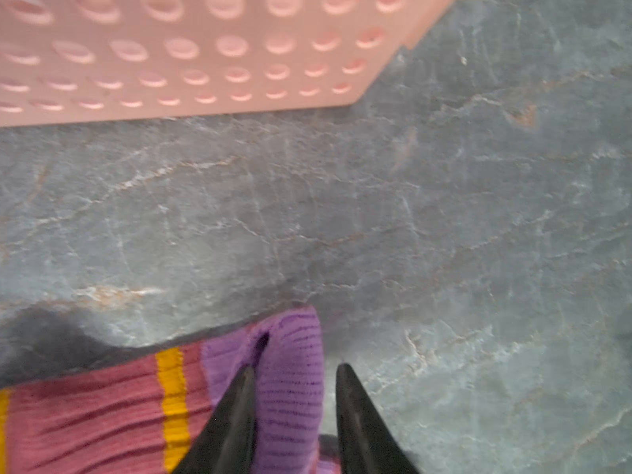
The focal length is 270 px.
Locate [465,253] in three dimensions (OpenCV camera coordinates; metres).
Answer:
(0.081, 0.008, 0.154)

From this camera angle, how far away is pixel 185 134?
0.407 ft

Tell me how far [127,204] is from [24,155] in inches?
1.94

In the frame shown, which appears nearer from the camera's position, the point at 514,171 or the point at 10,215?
the point at 10,215

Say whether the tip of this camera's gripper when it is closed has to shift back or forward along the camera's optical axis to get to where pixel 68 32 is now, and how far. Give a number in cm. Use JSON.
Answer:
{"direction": "back", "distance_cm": 3.5}

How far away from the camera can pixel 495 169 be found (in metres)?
0.159

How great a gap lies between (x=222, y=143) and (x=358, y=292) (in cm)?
9.9

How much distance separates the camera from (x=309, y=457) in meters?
0.096

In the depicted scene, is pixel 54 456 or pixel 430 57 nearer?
pixel 54 456

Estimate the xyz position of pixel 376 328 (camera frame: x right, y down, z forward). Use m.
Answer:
(0.031, 0.044, 0.143)

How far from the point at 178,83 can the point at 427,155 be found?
12.6cm

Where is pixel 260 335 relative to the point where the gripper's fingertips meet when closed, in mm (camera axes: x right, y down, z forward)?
(-18, -6, 26)

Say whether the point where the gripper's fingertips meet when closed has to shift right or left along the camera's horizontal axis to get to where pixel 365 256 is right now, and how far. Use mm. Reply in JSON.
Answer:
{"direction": "right", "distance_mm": 33}

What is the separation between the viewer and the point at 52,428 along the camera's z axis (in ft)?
0.325

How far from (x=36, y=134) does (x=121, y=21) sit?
0.311 ft

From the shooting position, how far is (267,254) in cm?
13.2

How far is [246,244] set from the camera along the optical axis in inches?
5.11

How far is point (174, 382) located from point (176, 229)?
0.214ft

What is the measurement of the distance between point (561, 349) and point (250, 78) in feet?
0.692

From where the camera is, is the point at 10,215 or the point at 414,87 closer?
the point at 10,215

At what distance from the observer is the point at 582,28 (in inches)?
6.85

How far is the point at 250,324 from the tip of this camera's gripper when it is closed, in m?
0.042

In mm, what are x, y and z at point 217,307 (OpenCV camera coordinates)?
(-48, 32, 126)

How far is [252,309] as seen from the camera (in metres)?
0.130

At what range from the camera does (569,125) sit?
0.558 ft
